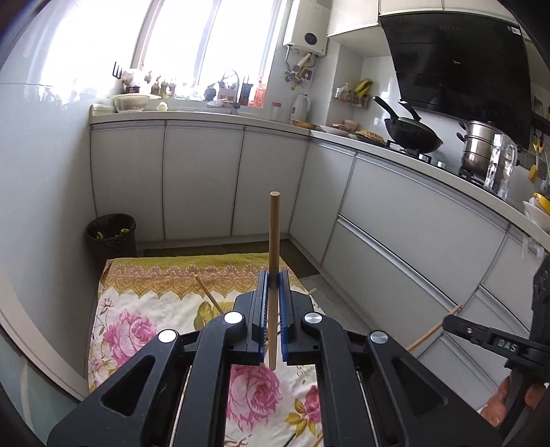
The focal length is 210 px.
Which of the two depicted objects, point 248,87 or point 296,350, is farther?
point 248,87

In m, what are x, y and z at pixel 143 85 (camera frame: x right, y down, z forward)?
(-0.927, -0.989, 1.037)

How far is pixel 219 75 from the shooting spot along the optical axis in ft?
4.334

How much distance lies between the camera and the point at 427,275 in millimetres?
604

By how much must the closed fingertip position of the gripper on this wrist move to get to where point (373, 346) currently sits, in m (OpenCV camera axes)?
(0.036, 0.009, -0.069)

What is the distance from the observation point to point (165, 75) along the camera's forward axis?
43.08 inches

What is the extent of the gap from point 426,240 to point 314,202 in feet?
2.276

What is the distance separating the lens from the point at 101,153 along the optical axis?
2.362ft

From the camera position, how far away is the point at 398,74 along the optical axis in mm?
890

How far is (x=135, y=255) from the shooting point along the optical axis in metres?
0.850

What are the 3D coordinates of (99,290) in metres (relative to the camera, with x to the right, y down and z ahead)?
(-0.521, 0.194, 0.444)

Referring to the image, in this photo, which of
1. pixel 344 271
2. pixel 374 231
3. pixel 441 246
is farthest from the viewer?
pixel 344 271

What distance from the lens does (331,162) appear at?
104.8 cm

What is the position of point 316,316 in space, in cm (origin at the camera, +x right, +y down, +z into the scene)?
(1.7, 3.8, 8.2)

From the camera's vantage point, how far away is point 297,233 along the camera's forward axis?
4.529ft

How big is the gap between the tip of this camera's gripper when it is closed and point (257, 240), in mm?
1274

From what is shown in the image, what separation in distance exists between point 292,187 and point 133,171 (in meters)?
0.919

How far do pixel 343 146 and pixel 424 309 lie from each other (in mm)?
816

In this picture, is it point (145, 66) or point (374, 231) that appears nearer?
point (374, 231)

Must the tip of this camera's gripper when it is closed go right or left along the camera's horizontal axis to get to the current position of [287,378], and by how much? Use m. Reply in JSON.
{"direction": "right", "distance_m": 0.026}

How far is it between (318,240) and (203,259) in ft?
2.328

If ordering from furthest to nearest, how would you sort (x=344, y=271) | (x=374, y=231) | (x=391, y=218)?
(x=344, y=271)
(x=374, y=231)
(x=391, y=218)

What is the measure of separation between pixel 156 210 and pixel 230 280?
66.3 cm

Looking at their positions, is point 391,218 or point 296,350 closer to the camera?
point 296,350

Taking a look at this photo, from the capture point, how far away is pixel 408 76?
2.792 ft

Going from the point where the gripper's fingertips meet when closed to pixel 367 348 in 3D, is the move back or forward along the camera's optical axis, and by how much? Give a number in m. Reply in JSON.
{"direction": "back", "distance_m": 0.066}

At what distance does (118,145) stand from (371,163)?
115.8 centimetres
